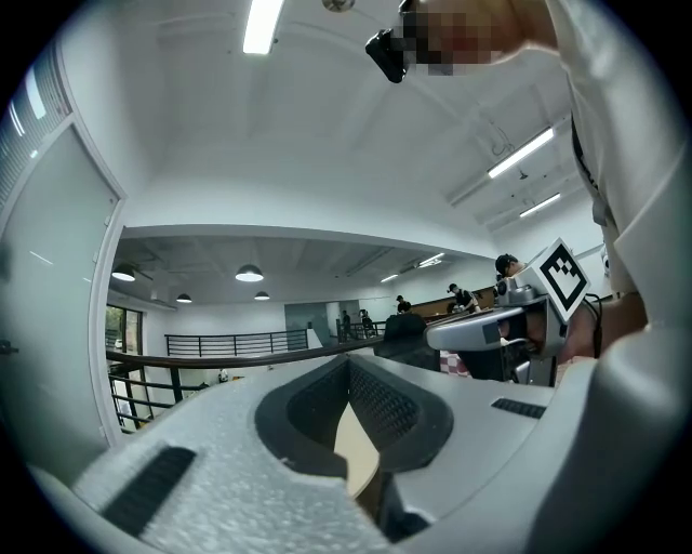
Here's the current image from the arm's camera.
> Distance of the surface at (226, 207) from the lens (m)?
1.347 m, roughly.
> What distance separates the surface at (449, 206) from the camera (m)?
Estimated at 3.399 m.
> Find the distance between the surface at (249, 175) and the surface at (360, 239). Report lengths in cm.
roughly 155.7 cm
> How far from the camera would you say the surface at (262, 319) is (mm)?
That's 6129 mm.
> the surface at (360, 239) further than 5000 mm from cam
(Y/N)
N.
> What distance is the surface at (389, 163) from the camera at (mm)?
2690 mm from the camera.
